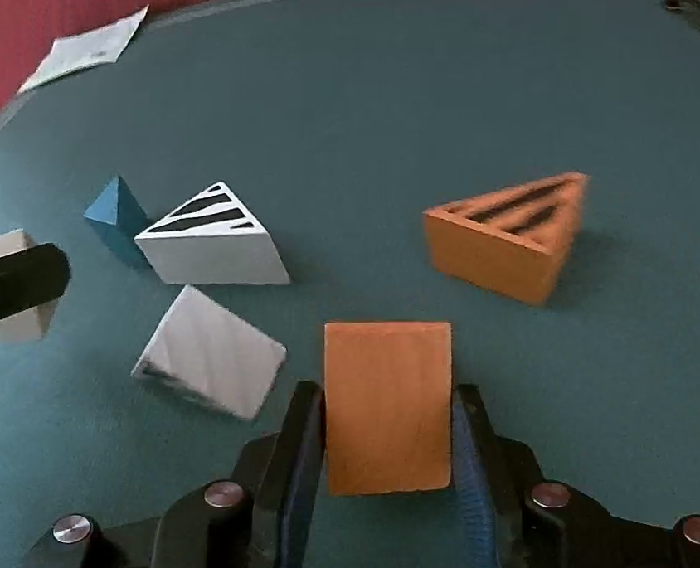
Q1. Is distance camera to the point at (435, 446) smaller than 0.06 m? Answer yes or no.
A1. No.

Q2. Is it more than 0.3 m from the camera to the point at (699, 208)? Answer yes or no.
A2. No.

Q3. Please report the distance between the lens and the point at (437, 409). [m]
A3. 0.115 m.

Q4. Report the depth value at the point at (323, 403). [m]
A4. 0.113 m.

Q5. At what distance from the camera does the point at (182, 256) appear? [m]
A5. 0.190 m.

